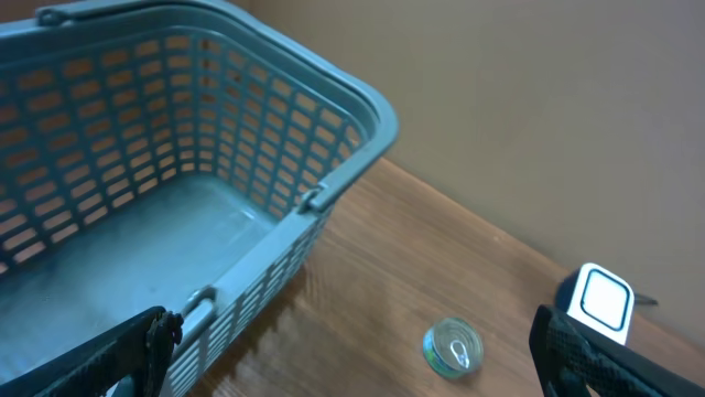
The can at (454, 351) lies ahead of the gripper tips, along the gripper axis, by 10.5 in.
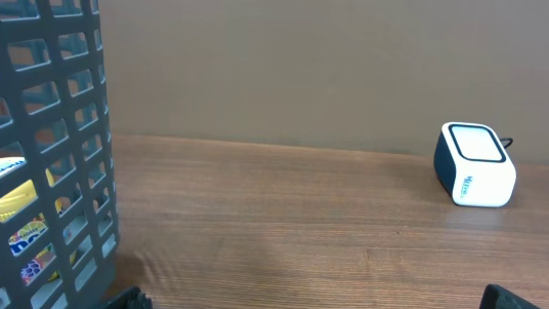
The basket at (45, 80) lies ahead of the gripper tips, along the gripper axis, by 4.2 in.
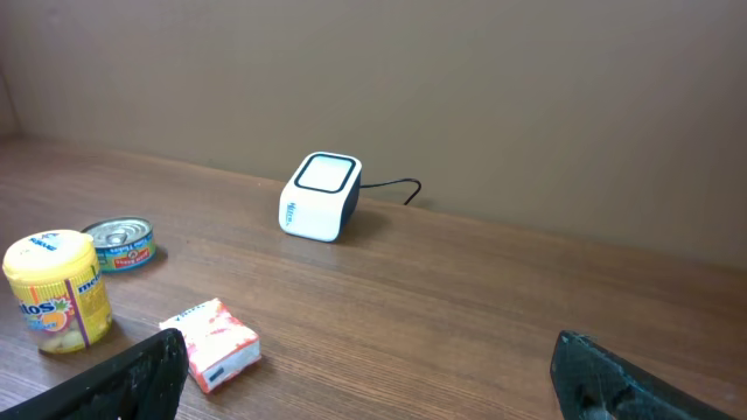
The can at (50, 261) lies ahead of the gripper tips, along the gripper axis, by 6.8 in.
